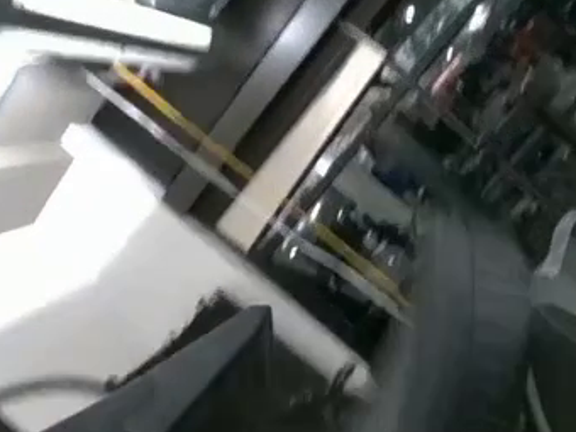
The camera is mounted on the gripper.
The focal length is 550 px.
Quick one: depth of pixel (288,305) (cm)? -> 360
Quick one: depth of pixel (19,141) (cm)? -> 359
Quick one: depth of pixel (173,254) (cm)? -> 366
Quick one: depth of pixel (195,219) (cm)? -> 370
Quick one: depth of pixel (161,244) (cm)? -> 367
